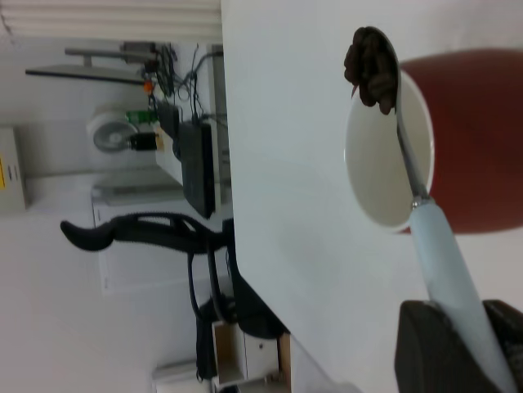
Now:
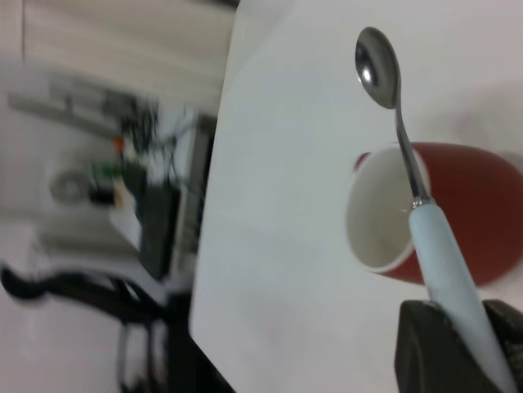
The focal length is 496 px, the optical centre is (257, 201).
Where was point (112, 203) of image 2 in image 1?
[155, 147]
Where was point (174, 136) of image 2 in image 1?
[193, 70]
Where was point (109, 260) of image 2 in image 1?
[165, 200]
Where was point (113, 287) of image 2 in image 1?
[171, 224]
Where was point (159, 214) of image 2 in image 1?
[194, 153]
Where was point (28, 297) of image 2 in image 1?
[100, 248]
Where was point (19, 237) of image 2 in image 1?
[77, 193]
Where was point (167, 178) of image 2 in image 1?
[194, 114]
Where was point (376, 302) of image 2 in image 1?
[411, 239]
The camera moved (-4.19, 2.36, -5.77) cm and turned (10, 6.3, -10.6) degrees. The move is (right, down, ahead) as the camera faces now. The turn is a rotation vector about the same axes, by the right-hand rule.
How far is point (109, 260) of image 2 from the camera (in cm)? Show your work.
Match in image 1: (165, 200)
Lens distortion: small
Corrected for the turn = (165, 200) rotated by (-10, -6.3, 10.6) degrees = (100, 265)
Parallax in x = 100 - 109 = -9 px, too small to triangulate
Depth by eye ≈ 301.5 cm
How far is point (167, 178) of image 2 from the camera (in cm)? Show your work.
Match in image 1: (194, 114)
Lens distortion: small
Corrected for the turn = (194, 114) rotated by (-10, -6.3, 10.6) degrees = (149, 185)
Parallax in x = 149 - 167 = -18 px
Pixels from centre = 149 - 257 = -108 px
Depth = (focal length · move right - pixels from centre · move ahead) / parallax = (496 · (-4.19) - (-108) · (-5.77)) / (-18) = (-2078.24 - 623.16) / (-18) = -2701.4 / (-18) = 150.1 cm
